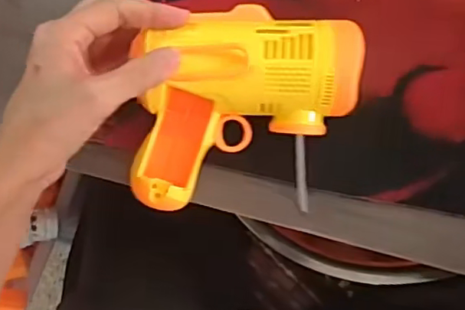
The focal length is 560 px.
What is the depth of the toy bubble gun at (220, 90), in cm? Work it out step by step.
Endpoints: (130, 56), (364, 56)
Physical size ≈ 14.3 cm
Size in the image = 364 - 130 = 234 px
Depth = focal length · physical size / size in the image = 560 · 14.3 / 234 = 34.2 cm
